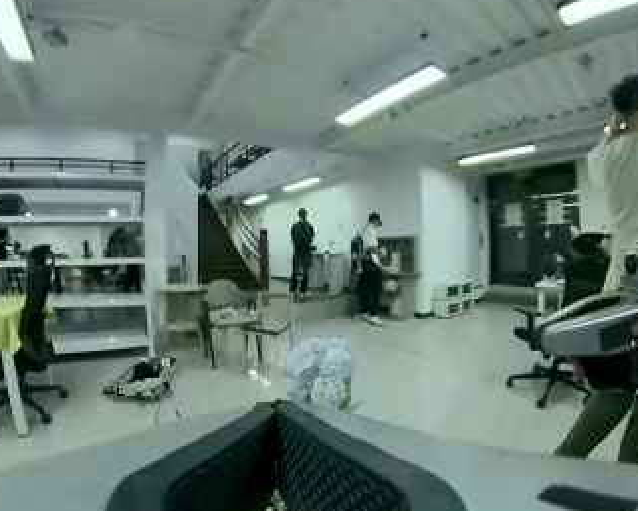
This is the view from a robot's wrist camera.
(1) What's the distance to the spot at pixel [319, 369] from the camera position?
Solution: That's 0.40 m.
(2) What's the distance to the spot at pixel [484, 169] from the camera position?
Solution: That's 5.70 m.
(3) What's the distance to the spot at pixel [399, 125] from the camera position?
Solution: That's 4.14 m.
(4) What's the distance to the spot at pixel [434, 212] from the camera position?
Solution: That's 4.77 m.
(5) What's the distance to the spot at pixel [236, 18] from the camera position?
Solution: That's 1.85 m.
